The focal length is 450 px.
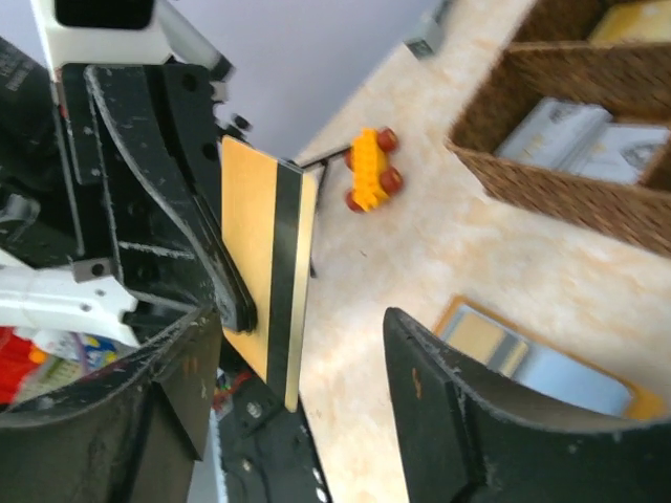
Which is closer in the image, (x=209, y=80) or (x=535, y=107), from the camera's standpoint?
(x=209, y=80)

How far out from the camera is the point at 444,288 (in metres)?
0.394

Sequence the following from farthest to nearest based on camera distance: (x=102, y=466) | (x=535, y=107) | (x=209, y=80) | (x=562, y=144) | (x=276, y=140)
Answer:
(x=276, y=140), (x=535, y=107), (x=562, y=144), (x=209, y=80), (x=102, y=466)

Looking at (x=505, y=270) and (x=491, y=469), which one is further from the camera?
(x=505, y=270)

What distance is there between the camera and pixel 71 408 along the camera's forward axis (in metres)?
0.067

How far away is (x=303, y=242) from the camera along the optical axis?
0.132 meters

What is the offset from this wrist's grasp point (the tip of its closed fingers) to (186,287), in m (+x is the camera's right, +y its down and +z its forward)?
(-0.051, -0.006, 0.039)

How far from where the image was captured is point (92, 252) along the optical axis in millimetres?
205

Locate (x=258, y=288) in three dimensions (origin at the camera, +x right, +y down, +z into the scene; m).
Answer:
(-0.027, 0.013, 0.158)

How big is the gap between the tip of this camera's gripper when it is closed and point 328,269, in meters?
0.362

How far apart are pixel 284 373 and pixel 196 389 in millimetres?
46

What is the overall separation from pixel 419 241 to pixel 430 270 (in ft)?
0.124

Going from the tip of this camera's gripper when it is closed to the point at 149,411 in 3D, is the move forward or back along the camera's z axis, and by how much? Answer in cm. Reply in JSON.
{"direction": "back", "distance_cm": 6.8}

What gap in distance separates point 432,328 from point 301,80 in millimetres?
446

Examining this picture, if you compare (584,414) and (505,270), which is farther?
(505,270)

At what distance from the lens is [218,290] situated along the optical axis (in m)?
0.164

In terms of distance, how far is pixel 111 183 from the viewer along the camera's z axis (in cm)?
18.9

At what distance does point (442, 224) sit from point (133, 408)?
0.382m

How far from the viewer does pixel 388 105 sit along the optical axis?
58.0 cm

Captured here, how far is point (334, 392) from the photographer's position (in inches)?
16.66

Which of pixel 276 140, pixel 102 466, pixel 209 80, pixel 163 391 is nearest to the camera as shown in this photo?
pixel 102 466

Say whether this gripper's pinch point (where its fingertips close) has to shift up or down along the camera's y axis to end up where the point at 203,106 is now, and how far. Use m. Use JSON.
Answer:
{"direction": "up", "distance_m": 0.086}

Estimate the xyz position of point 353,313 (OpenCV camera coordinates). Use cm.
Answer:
(1.8, 6.2, 45.5)

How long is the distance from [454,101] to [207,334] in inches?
17.60

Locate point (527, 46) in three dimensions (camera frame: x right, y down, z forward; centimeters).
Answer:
(14.4, -15.4, 34.8)

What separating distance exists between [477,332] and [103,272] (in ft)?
0.848

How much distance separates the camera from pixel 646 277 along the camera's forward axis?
11.61 inches
